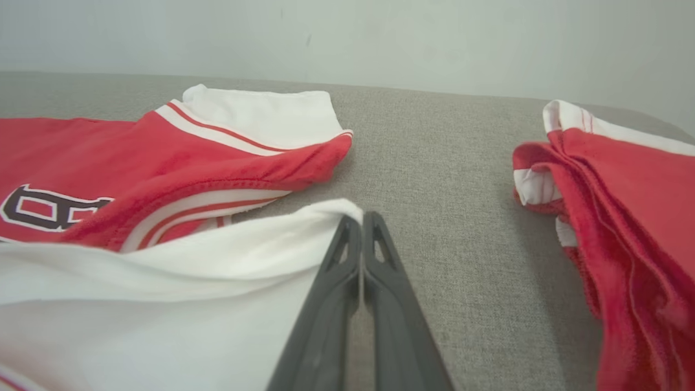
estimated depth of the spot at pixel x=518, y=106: 286 mm.
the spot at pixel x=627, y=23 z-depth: 320 mm.
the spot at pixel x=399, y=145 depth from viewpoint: 229 mm.
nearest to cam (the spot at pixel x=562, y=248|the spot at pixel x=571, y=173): The spot at pixel x=571, y=173.
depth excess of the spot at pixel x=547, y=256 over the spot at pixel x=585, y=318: 22 mm.
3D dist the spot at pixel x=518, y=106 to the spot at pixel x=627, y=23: 192 mm.
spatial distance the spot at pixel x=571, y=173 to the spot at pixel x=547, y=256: 53 mm.
